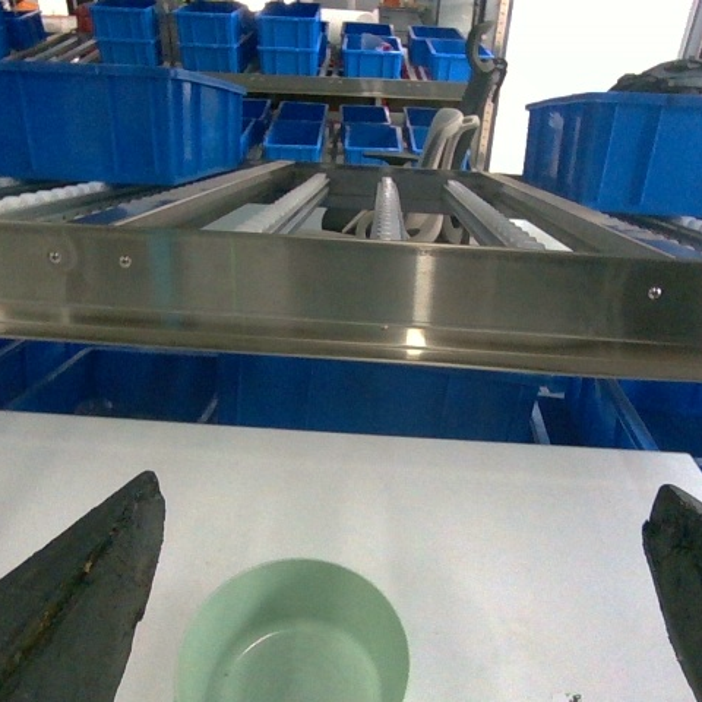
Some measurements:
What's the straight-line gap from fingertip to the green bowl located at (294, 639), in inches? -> Estimated at 11.5 inches.
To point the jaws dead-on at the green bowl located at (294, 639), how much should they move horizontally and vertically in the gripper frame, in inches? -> Move the gripper 1.8 inches to the left and 9.9 inches down.
